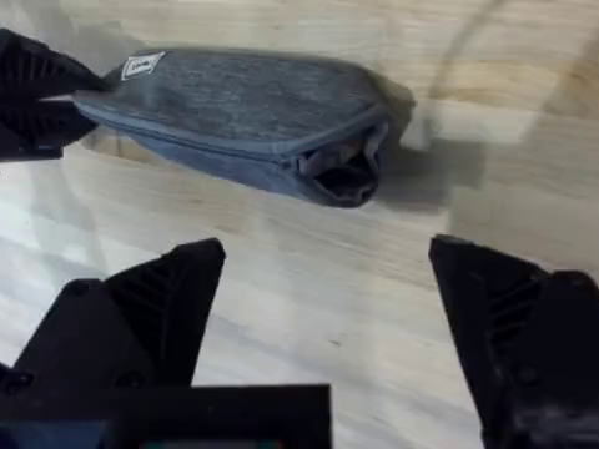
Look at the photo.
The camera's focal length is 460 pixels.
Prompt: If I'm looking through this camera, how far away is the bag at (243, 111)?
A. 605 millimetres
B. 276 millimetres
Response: B

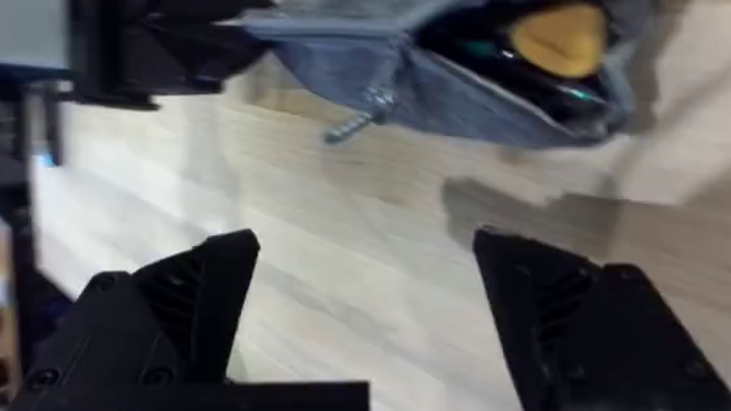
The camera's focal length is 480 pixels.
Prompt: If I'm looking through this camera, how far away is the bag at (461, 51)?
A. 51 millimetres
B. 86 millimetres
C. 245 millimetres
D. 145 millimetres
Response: C

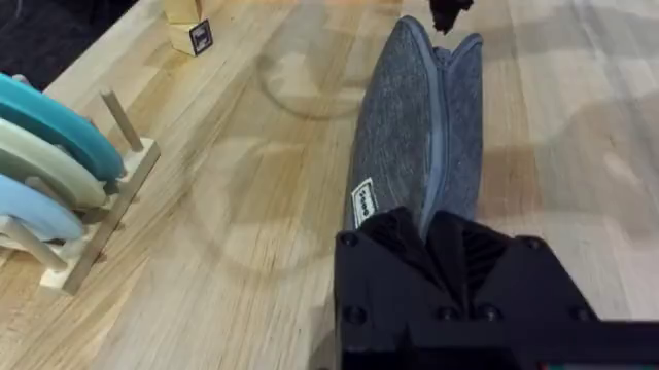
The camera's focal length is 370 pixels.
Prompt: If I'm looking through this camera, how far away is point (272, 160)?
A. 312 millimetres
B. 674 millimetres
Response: A

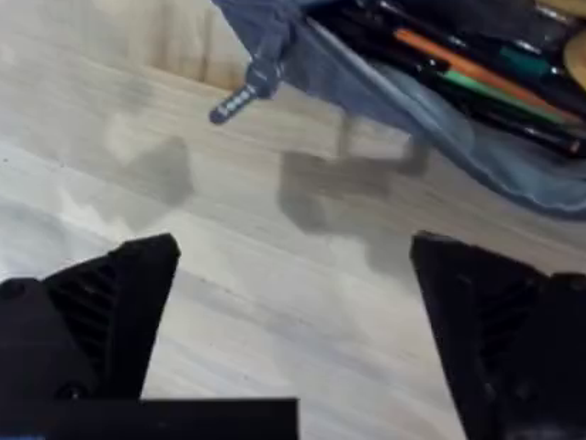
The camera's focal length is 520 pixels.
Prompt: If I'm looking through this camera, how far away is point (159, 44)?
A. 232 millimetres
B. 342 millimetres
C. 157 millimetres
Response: B

